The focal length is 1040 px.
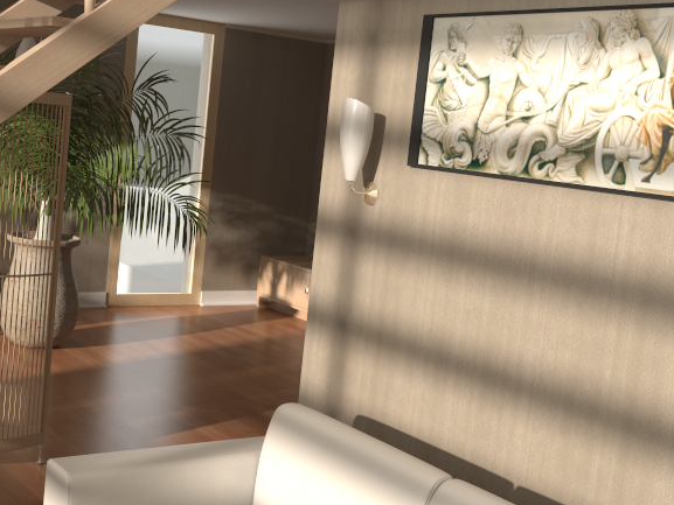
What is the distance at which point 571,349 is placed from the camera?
2885 millimetres

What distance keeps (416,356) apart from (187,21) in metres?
5.69

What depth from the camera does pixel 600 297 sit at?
2.81 metres

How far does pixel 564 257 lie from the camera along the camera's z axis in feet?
9.53

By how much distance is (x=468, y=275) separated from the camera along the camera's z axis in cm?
319

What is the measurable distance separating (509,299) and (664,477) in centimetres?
67

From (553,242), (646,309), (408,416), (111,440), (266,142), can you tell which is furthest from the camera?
(266,142)

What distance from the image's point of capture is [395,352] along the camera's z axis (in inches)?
136

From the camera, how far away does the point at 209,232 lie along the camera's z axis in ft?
29.0

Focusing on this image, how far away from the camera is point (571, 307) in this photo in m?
2.89

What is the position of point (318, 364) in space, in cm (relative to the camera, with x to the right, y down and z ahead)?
(-7, 41, 379)

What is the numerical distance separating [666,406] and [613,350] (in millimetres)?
202

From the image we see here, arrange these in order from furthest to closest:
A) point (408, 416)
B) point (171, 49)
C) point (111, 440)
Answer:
1. point (171, 49)
2. point (111, 440)
3. point (408, 416)

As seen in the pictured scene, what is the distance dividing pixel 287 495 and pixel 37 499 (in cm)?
154

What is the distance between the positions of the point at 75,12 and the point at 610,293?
602 cm

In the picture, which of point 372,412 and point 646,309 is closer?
point 646,309

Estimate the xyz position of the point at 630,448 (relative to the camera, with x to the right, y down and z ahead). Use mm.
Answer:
(752, 504, 2735)

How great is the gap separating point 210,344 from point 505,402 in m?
4.52

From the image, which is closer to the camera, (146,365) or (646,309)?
(646,309)

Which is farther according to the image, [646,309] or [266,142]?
[266,142]

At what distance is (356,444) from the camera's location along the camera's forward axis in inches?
116

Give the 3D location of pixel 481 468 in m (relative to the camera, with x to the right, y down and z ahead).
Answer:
(0.43, 0.64, 3.14)

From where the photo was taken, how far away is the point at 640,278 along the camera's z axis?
2.71 m
